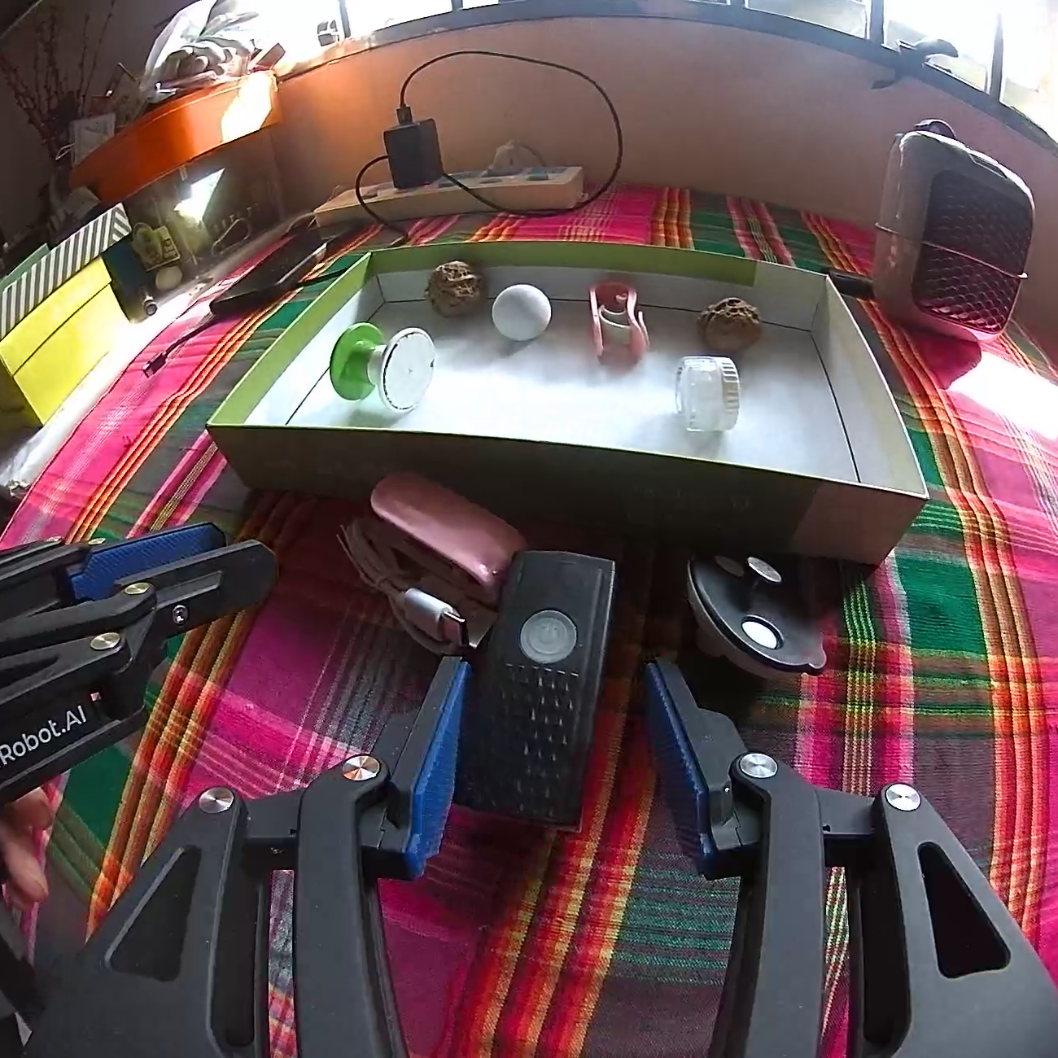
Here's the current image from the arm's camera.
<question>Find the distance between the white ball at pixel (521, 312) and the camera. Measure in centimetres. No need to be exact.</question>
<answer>Roughly 20 centimetres from the viewpoint.</answer>
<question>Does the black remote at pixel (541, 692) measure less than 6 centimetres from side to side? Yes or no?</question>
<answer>yes</answer>
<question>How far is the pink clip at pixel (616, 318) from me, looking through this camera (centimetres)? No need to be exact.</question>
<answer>Around 21 centimetres.</answer>
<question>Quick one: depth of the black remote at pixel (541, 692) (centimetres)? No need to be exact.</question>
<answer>Its depth is about 11 centimetres.</answer>
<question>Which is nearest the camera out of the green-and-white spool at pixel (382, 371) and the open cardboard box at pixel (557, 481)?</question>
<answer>Going with the open cardboard box.</answer>
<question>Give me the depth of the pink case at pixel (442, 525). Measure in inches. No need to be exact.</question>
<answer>5 inches from the camera.</answer>
